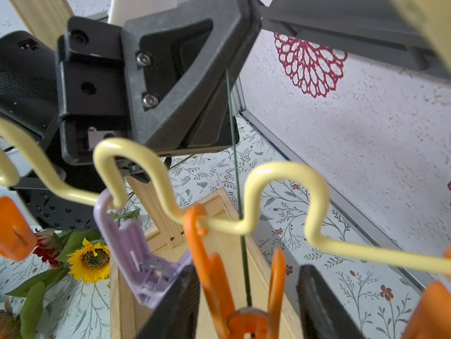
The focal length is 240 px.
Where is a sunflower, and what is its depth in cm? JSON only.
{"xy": [88, 261], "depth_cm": 47.1}
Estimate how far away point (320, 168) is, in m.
0.569
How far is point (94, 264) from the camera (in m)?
0.475
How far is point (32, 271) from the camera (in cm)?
52.6
